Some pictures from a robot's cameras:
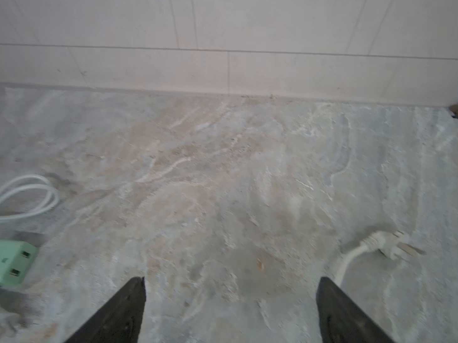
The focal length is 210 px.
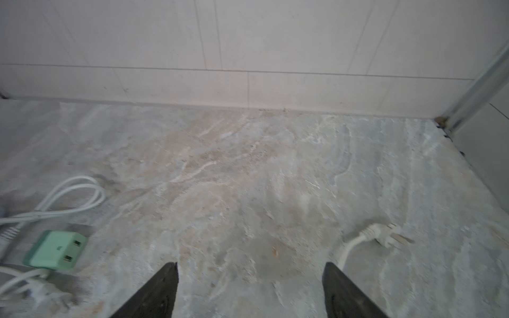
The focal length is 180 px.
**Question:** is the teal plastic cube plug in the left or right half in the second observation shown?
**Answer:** left

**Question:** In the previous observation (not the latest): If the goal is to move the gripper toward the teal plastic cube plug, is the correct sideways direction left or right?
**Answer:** left

